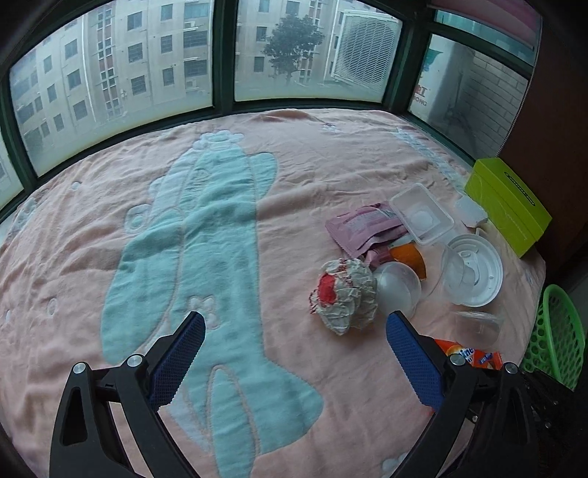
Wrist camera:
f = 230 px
Please identify which of pixel column 205, row 116 and pixel column 243, row 435 is nearest the camera. Answer in a sentence.

Of pixel column 205, row 116 and pixel column 243, row 435, nearest the camera position is pixel column 243, row 435.

So how far is pixel column 209, row 291 from pixel column 161, row 101? Answer in a sentence.

Pixel column 209, row 291 and pixel column 161, row 101 are 506 mm apart.

Under 800 mm from the camera, pixel column 161, row 101? Answer yes or no.

Yes.

Out of pixel column 209, row 291 and pixel column 357, row 243, which is closer in? Answer in a sentence.

Of pixel column 357, row 243 and pixel column 209, row 291, the one nearer the lens is pixel column 209, row 291.

What's the range from the camera to pixel column 238, row 189? Answer in a sentence.

Pixel column 238, row 189 lies at roughly 297 mm from the camera.

Could you estimate how far pixel column 462, row 225 is from the camera? Answer in a sentence.

Relative to the camera, pixel column 462, row 225 sits at a depth of 307 mm.

